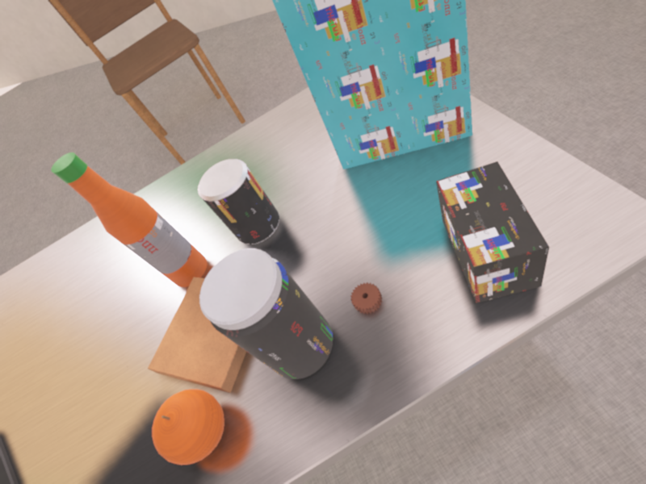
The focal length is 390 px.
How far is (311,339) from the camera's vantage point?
39.2cm

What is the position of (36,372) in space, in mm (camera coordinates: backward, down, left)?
(-582, 195, 429)

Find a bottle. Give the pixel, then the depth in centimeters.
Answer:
(134, 223), 47.3 centimeters

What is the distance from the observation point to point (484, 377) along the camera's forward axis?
0.98 meters

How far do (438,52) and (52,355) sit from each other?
0.69 m

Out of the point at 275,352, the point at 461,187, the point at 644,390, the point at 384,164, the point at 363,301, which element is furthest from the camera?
the point at 644,390

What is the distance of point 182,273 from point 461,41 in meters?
0.47

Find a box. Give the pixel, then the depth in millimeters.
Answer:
[492, 233], 373 millimeters

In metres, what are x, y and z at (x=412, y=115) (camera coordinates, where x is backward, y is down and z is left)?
(-0.528, -0.171, -0.121)

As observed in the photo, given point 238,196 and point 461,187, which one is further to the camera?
point 238,196

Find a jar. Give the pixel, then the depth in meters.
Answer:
(266, 313), 0.330 meters

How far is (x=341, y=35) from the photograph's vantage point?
442mm

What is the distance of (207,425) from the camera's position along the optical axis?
0.39 meters

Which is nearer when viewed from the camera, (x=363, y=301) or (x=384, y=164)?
(x=363, y=301)

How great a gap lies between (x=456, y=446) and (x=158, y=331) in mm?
746

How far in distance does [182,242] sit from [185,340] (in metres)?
0.14

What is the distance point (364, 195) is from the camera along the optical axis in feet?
1.84

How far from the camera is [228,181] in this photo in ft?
1.66

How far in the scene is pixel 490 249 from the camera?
0.36 metres

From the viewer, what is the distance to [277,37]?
8.191 ft

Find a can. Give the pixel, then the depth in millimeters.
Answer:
(239, 201), 508 millimeters
